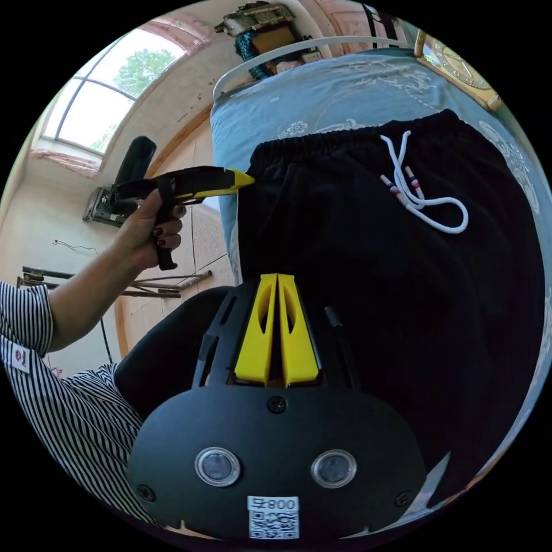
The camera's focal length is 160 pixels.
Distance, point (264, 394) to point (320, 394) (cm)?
2.0
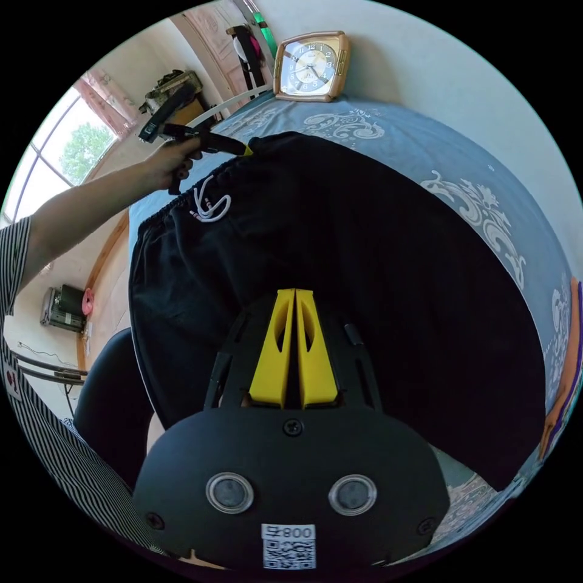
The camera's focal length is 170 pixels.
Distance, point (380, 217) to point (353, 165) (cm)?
12.4
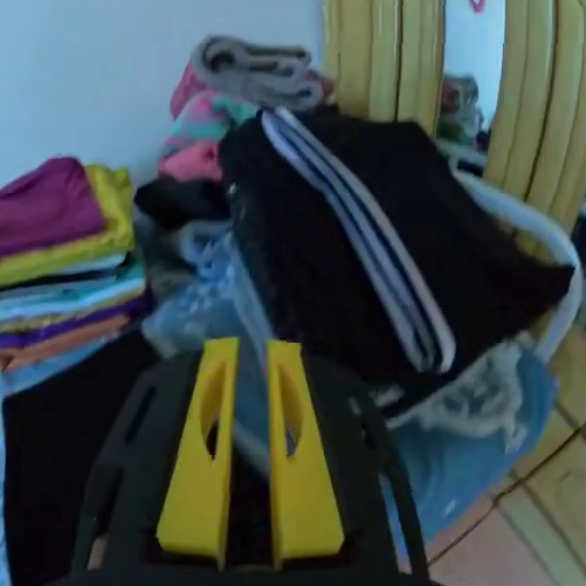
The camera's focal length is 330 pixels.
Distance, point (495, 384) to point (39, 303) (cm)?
74.5
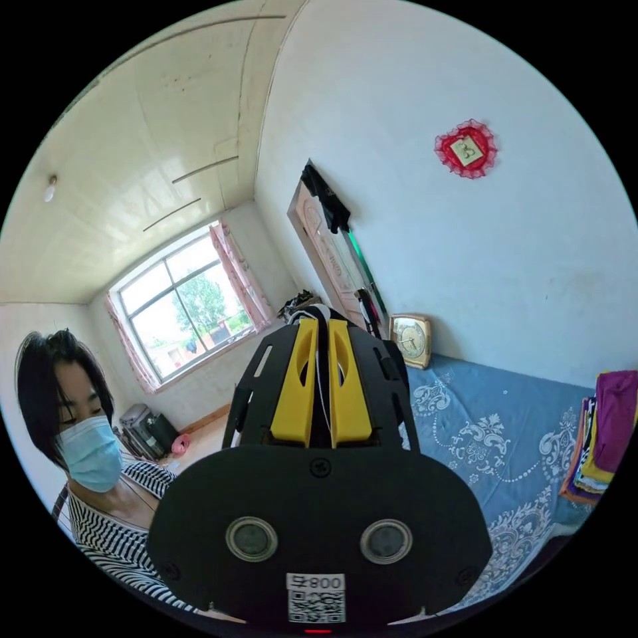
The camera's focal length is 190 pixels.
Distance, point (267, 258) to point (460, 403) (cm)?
425.9
